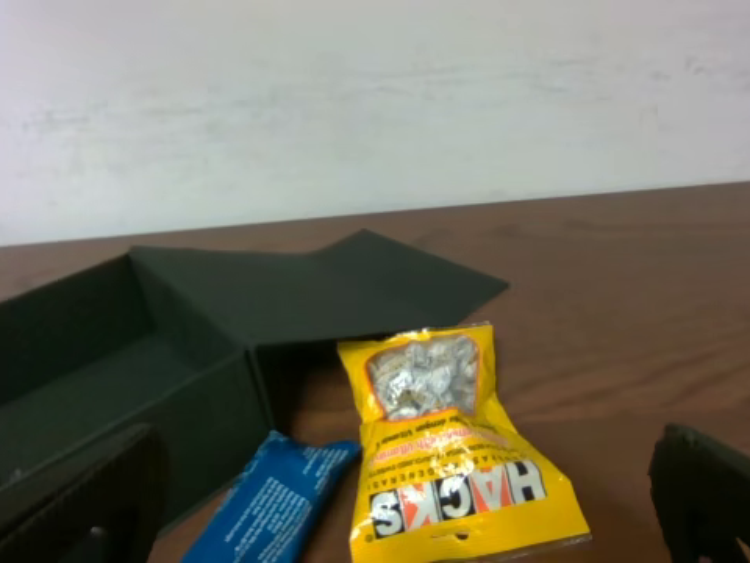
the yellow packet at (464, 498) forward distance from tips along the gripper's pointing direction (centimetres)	11.0
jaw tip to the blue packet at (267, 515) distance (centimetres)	17.3
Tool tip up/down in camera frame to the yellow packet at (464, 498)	down
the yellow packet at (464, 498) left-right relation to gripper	right
